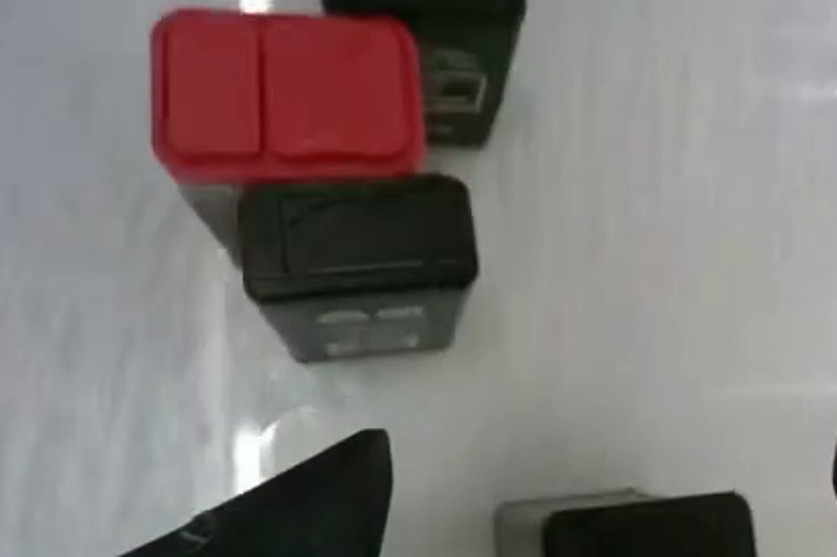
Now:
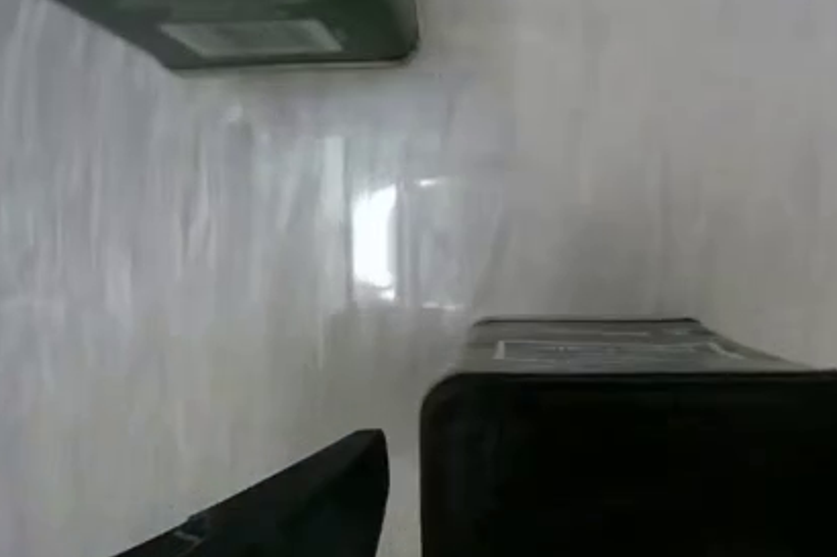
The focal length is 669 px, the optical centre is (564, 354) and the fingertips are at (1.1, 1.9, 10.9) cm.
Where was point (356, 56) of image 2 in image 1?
[420, 347]
